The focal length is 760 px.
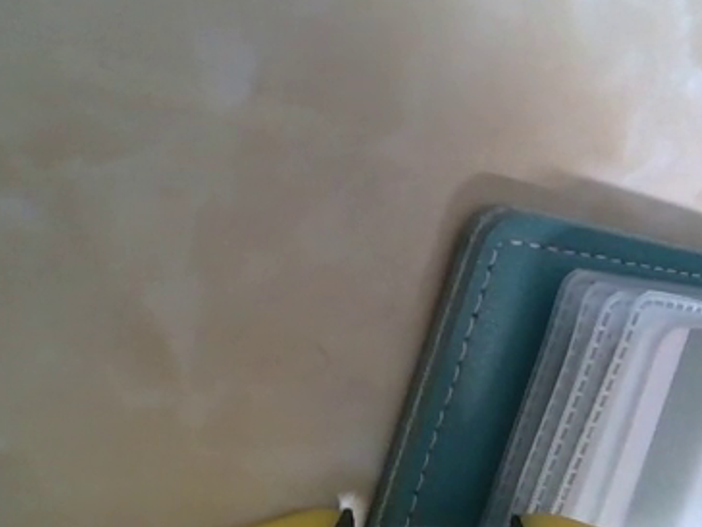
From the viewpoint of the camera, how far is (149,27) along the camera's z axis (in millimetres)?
64

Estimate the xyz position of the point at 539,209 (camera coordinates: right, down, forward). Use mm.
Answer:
(23, -7, 91)

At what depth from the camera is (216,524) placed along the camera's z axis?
0.08 m

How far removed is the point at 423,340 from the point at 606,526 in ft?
0.12

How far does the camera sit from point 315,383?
0.274ft

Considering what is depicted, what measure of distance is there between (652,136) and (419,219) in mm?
37

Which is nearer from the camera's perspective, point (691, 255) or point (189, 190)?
point (189, 190)

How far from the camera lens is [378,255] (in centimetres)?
8.2

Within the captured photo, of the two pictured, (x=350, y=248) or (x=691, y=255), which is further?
(x=691, y=255)

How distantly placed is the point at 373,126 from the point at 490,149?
0.051ft

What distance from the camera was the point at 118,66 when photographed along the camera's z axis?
64mm

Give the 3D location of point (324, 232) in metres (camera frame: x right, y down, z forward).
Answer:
(-0.002, -0.003, 0.078)

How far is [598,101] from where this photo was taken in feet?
0.29

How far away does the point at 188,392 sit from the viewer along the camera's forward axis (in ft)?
0.25

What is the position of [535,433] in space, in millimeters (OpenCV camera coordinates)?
(22, 20, 89)

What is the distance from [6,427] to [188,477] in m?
0.02

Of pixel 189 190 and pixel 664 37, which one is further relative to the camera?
pixel 664 37

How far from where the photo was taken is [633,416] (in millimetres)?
89

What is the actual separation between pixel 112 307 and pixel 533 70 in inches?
2.00

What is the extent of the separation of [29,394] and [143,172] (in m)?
0.02

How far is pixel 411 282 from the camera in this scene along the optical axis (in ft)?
0.28
